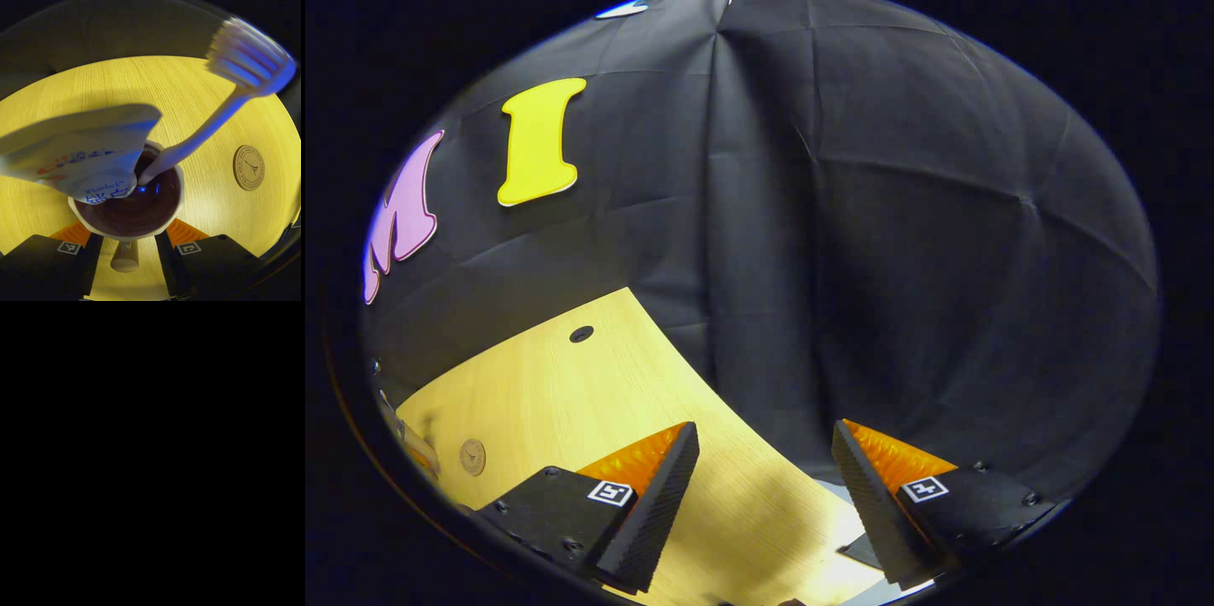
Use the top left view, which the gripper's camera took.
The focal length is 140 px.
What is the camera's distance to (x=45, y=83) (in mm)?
219

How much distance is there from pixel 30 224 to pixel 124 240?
20.1cm

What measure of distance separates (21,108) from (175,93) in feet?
1.15

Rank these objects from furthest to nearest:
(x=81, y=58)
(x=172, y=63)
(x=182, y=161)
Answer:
1. (x=172, y=63)
2. (x=81, y=58)
3. (x=182, y=161)

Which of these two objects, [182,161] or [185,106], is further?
[185,106]

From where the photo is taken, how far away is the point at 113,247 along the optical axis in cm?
13.6

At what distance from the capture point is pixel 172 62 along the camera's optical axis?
26.9 centimetres

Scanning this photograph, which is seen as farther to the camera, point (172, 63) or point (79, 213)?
point (172, 63)

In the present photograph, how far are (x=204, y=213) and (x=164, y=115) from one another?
18.3 centimetres

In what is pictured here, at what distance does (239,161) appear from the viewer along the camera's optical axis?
20.0 centimetres

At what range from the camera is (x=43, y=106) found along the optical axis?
0.643ft

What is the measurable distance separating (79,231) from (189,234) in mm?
89

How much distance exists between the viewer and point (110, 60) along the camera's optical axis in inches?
10.08

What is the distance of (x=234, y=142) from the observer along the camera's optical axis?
8.35 inches

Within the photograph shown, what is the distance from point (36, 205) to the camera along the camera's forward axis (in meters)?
0.14

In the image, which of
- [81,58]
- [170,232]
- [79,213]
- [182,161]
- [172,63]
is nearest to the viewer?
[79,213]

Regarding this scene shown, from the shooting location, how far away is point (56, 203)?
14.6 cm

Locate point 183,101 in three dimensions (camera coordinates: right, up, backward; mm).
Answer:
(63, 101, -226)

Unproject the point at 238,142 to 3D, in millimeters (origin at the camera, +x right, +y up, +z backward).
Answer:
(169, 18, -214)

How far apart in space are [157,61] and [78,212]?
361mm

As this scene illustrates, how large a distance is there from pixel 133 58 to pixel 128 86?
0.13 metres

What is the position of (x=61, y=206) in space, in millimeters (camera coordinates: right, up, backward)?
(-125, -93, -146)

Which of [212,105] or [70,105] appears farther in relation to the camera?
[212,105]
